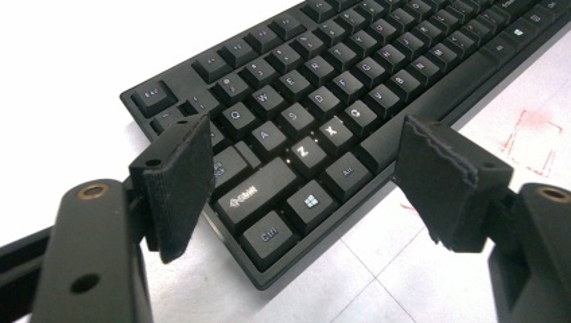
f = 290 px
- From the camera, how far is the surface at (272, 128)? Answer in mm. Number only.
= 148
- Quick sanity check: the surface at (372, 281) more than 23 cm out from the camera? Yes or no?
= no
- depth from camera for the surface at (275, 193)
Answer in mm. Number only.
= 133
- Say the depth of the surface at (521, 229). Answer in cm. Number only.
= 6.5
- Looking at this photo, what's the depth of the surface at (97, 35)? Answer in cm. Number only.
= 20.3
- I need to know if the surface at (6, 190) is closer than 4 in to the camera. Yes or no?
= no
